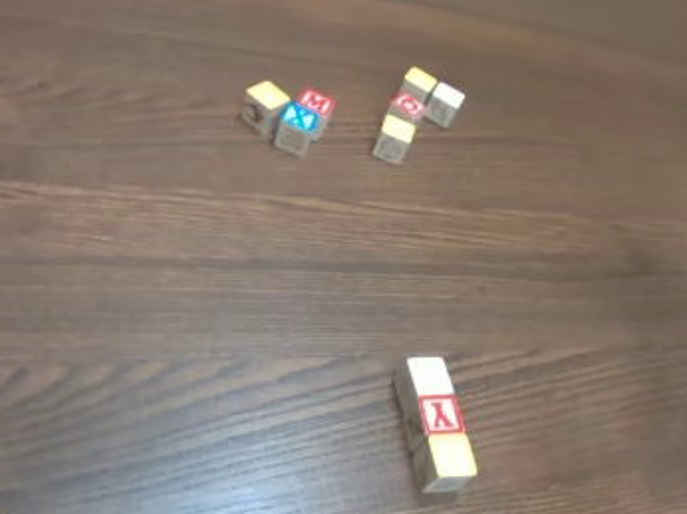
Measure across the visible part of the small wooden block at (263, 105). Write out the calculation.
Physical size ≈ 4.4 cm
Edge pixels: (254, 127), (273, 83)
Size in pixels = √((273 - 254)² + (127 - 83)²) = 48 px
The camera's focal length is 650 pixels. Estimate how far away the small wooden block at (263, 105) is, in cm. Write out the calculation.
Distance from the camera = focal length × physical size / size in pixels = 650 × 4.4 / 48 = 59.6 cm
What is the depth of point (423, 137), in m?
0.68
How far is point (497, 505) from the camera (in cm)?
46.0
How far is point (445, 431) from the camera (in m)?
0.44
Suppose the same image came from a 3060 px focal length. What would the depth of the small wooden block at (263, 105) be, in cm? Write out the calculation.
Distance from the camera = focal length × physical size / size in pixels = 3060 × 4.4 / 48 = 280.5 cm
